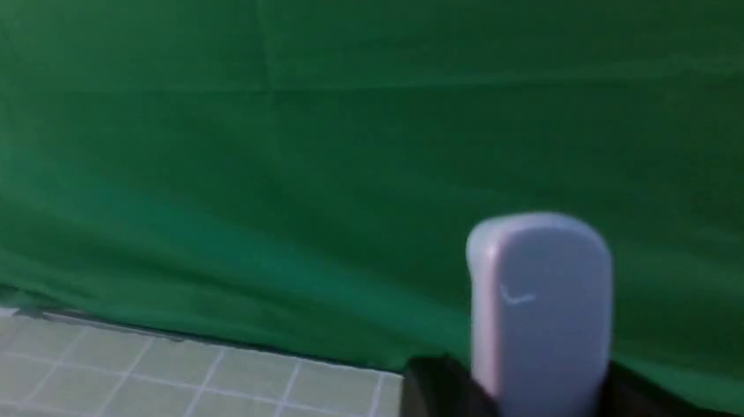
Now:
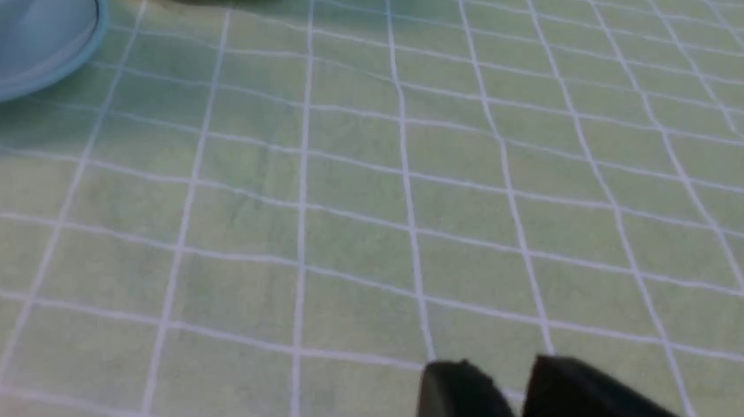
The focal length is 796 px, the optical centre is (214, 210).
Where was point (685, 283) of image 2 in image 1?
out of view
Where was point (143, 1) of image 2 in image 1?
out of view
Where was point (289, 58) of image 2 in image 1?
out of view
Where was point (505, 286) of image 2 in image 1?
out of view
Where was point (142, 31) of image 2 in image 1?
out of view
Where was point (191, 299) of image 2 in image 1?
out of view
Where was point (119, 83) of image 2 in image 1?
out of view
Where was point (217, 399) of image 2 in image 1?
out of view
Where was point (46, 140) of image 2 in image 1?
out of view
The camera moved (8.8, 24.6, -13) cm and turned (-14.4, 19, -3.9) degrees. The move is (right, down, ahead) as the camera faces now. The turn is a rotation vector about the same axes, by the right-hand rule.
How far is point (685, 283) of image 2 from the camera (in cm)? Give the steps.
In image 1: out of view, so can't triangulate
Depth by eye: about 34.5 cm
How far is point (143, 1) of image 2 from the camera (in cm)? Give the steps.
In image 1: out of view, so can't triangulate
Depth by eye: about 45.5 cm
